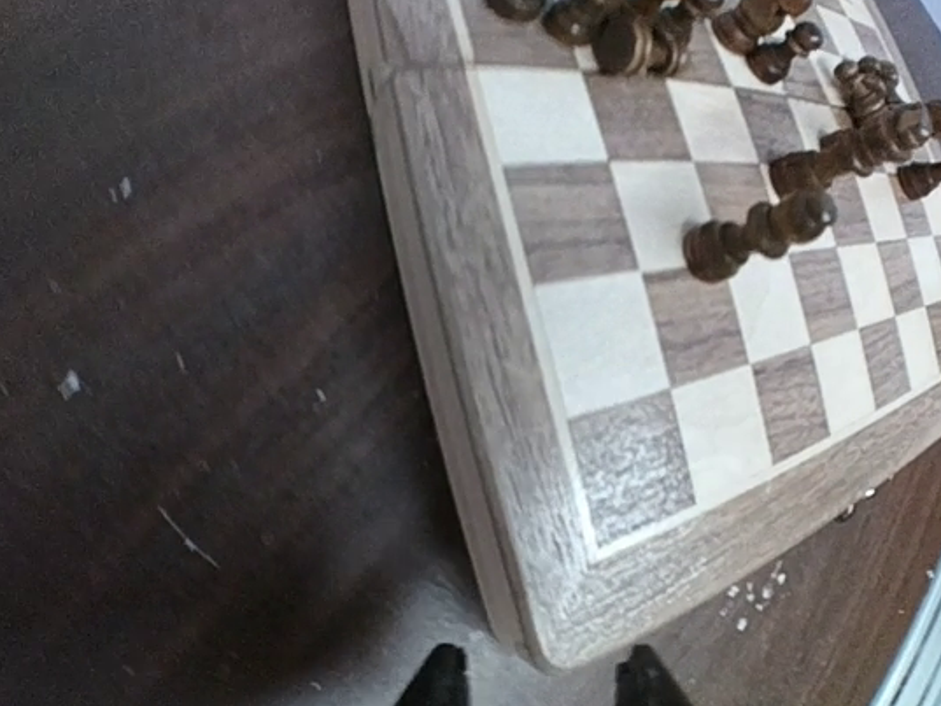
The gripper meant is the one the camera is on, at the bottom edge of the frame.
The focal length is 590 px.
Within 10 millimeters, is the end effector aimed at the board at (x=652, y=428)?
No
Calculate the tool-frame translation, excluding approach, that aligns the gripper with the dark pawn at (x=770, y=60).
Right 7.8 centimeters and up 11.1 centimeters
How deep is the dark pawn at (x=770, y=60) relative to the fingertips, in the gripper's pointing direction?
14.2 centimeters
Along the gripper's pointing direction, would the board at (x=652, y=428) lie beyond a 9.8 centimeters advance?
No
